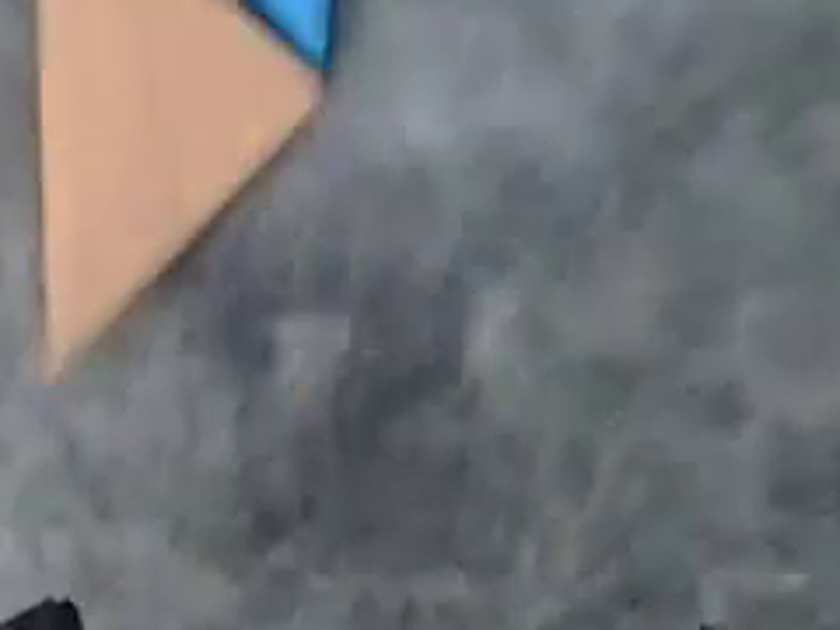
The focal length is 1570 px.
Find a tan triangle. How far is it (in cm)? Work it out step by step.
Pixel: (169, 92)
Edge pixels: (43, 94), (319, 86)
Span in pixels = √((319 - 43)² + (94 - 86)²) = 276 px
Real span ≈ 2.4 cm
Depth = focal length × real span / span in pixels = 1570 × 2.4 / 276 = 13.7 cm
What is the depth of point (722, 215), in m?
0.146
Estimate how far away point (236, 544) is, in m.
0.148
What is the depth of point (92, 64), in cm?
13.5
